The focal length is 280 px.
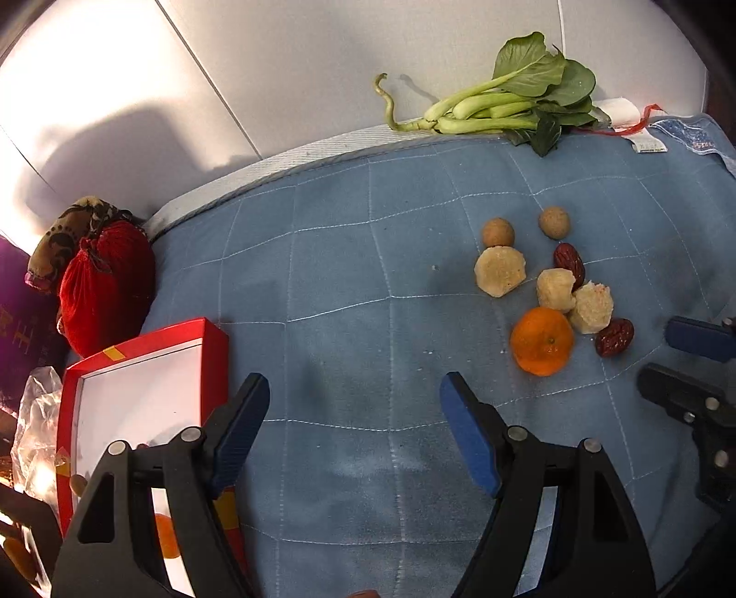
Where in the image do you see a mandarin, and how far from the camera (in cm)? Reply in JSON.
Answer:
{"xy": [542, 340], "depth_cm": 11.4}

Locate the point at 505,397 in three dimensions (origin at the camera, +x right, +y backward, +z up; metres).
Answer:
(0.079, -0.127, -0.049)

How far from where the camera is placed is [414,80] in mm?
224

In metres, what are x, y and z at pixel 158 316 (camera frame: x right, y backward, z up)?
(-0.197, -0.238, -0.014)

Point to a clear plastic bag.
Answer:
[36,414]

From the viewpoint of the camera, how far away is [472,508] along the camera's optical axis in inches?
4.05

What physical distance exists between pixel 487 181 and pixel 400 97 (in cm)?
14.7

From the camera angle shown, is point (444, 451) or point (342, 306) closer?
point (444, 451)

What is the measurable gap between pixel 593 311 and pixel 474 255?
3.25 inches

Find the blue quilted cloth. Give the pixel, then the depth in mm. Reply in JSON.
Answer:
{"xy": [345, 275], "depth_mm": 186}

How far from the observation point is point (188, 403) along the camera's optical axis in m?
0.17

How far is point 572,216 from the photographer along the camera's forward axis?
15.2 cm

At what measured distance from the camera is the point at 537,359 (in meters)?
0.12

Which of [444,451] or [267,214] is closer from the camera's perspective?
[444,451]

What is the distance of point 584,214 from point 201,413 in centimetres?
28.7

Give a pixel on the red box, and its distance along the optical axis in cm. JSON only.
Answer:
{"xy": [137, 349], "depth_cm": 19.7}

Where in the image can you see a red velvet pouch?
(106, 285)

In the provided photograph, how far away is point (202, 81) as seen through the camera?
0.666 feet

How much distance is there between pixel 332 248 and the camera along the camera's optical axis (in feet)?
0.66

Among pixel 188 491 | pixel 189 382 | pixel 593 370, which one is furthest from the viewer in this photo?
pixel 189 382

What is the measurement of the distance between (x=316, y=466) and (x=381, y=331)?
0.281ft

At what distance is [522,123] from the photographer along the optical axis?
18.9 centimetres
